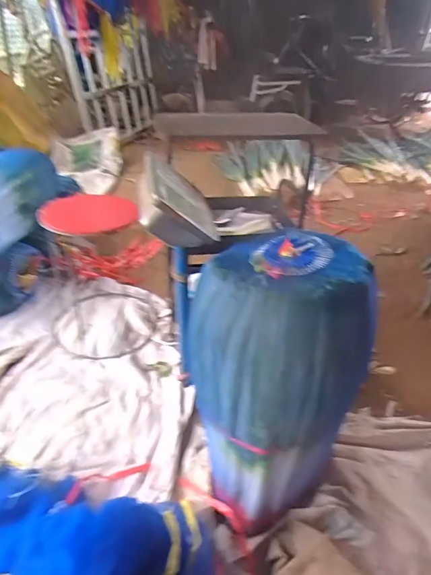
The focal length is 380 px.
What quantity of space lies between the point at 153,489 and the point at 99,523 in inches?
11.25

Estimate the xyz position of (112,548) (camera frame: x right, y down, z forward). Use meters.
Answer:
(-0.159, 0.401, 0.589)

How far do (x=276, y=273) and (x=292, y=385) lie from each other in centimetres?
16.1

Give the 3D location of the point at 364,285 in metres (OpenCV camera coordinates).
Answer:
(0.207, -0.003, 0.532)

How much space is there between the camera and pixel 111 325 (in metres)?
1.283

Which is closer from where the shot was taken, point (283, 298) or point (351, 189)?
point (283, 298)

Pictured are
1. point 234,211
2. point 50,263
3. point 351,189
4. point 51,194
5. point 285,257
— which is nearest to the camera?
point 285,257

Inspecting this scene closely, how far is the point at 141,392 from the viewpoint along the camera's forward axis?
112.2 cm

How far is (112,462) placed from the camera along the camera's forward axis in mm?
935

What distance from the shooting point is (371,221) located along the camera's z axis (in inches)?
81.18

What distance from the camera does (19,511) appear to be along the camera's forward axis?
2.522 ft

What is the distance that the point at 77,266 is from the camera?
1574 mm

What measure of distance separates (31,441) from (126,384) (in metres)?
0.278

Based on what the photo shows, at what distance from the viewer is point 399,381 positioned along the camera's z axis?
1173 mm

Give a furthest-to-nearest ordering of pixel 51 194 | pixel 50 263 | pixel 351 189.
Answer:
pixel 351 189
pixel 51 194
pixel 50 263

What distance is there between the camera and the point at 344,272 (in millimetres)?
551

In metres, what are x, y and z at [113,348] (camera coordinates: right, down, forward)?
(-0.329, 0.197, 1.239)

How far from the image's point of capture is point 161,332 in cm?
132.7

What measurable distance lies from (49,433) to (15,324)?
1.607ft

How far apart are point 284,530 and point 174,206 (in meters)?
0.698

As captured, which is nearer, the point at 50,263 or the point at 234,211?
the point at 234,211

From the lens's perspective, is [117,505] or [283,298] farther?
[117,505]

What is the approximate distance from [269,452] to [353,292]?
0.934ft
